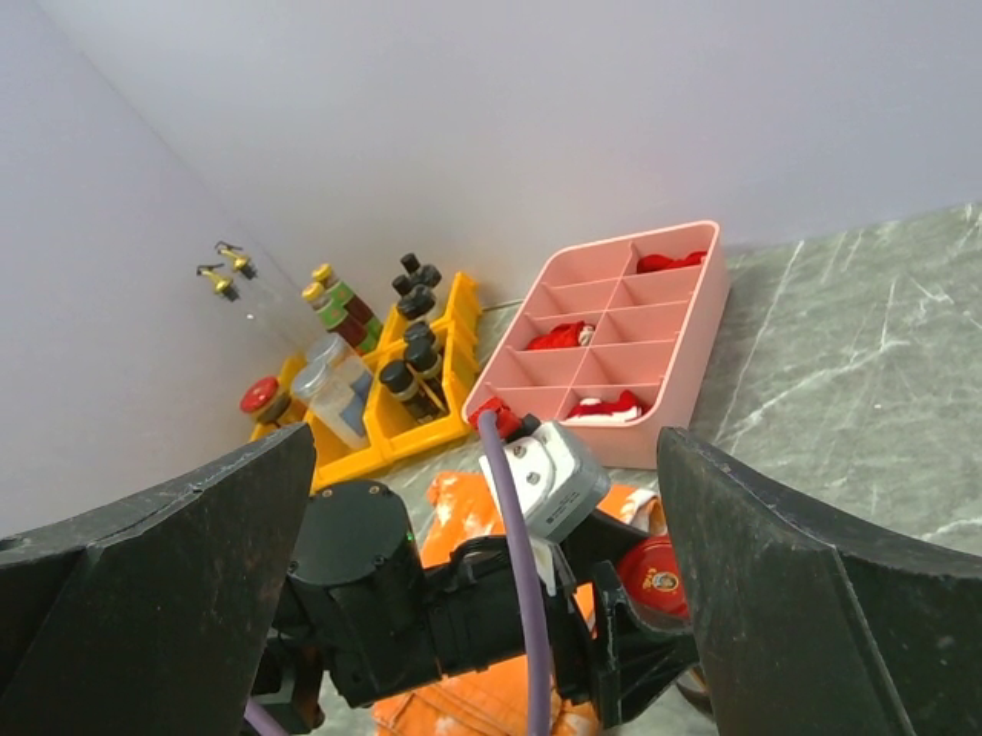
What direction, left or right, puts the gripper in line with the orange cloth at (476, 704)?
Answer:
left
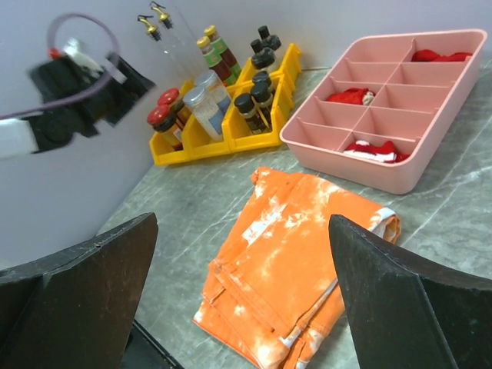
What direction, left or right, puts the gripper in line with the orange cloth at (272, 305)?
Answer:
right
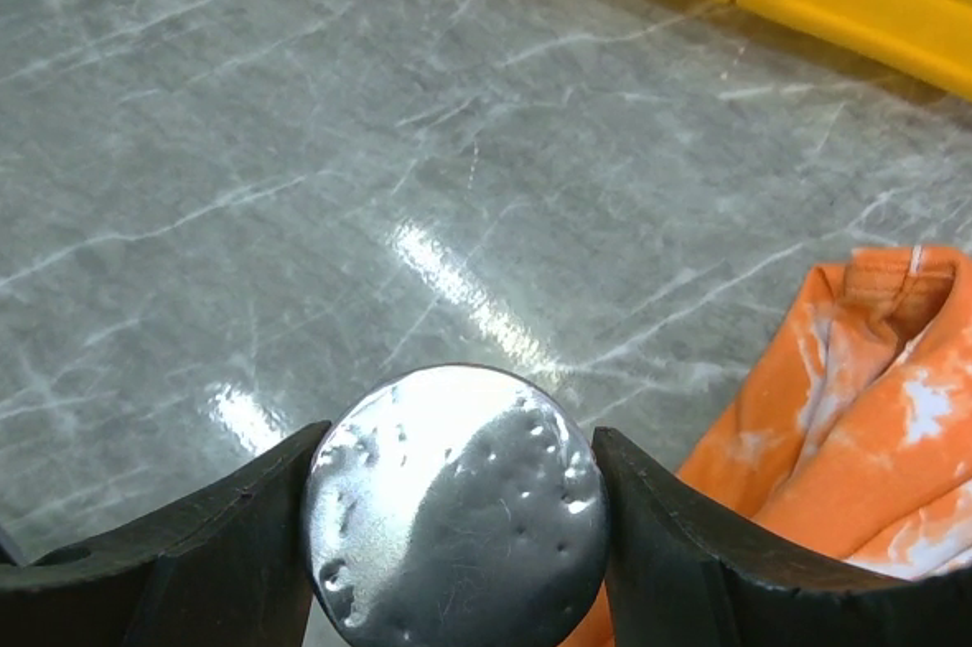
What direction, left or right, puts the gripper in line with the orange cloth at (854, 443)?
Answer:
right
